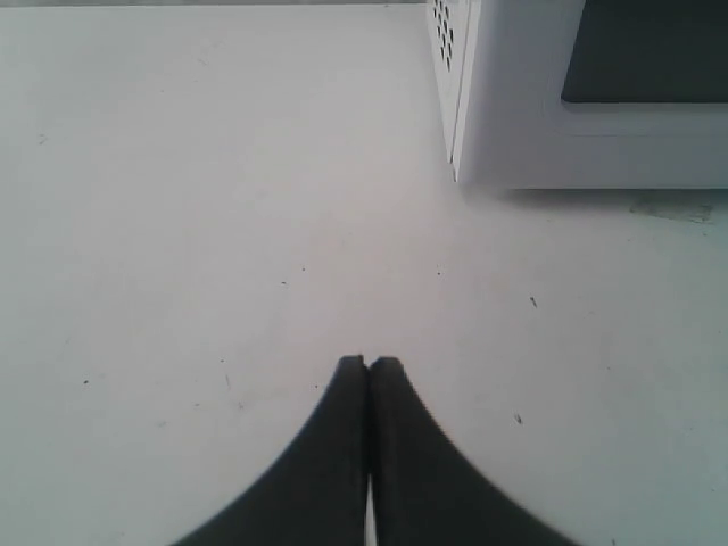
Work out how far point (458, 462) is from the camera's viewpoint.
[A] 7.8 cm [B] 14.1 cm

A

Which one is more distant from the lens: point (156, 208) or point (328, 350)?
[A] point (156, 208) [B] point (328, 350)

A

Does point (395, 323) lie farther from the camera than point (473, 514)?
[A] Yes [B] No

A

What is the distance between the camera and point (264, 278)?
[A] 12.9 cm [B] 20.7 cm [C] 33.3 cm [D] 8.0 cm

C

